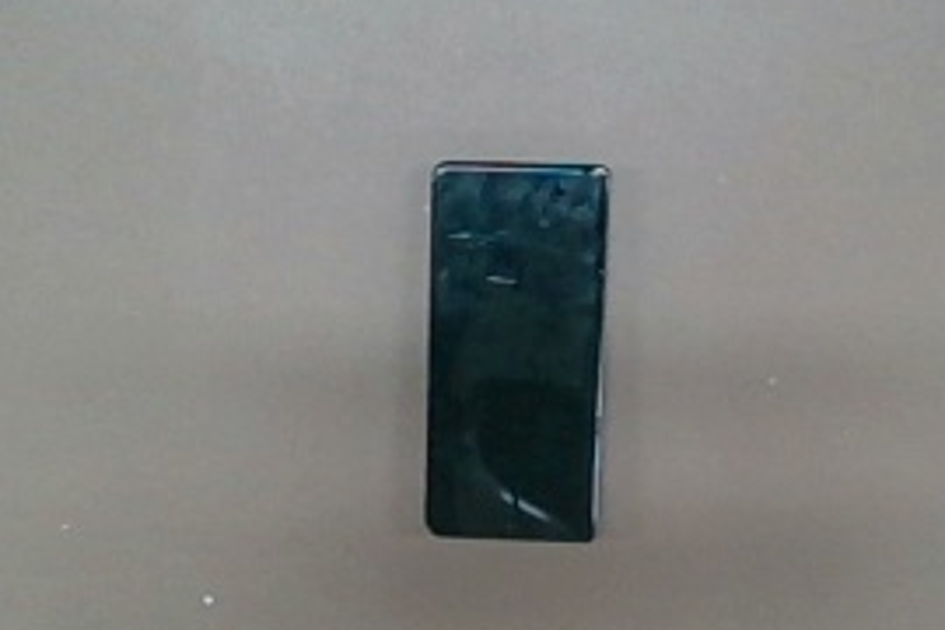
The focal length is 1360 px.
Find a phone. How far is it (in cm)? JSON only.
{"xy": [516, 281], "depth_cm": 55.3}
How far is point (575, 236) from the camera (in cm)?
55.0
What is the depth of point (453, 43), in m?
0.547
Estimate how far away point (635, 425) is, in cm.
57.0
